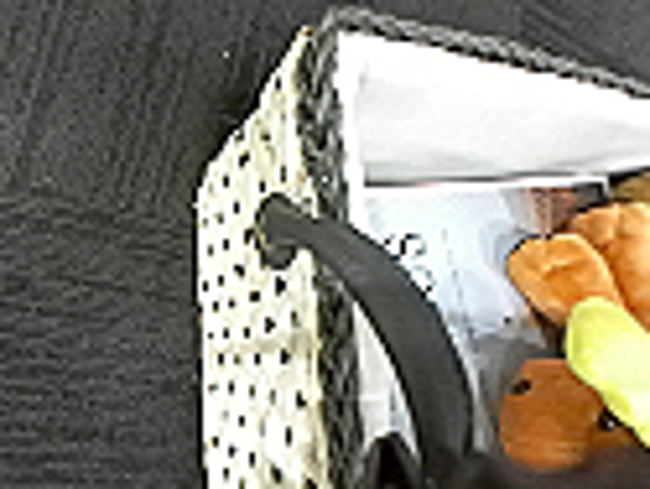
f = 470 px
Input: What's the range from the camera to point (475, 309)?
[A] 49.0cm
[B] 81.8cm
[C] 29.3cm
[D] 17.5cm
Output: [C] 29.3cm
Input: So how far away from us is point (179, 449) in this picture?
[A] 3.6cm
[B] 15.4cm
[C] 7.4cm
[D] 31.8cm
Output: [D] 31.8cm
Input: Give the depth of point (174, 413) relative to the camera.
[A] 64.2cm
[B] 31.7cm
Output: [B] 31.7cm
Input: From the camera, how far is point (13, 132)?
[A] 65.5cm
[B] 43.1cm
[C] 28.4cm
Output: [C] 28.4cm
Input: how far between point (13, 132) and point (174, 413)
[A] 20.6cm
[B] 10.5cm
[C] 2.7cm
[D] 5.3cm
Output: [A] 20.6cm
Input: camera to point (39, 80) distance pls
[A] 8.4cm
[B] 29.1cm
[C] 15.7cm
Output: [B] 29.1cm
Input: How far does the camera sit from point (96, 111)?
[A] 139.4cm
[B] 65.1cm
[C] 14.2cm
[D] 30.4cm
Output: [D] 30.4cm
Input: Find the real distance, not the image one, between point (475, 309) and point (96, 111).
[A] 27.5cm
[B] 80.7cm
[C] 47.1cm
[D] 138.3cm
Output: [A] 27.5cm
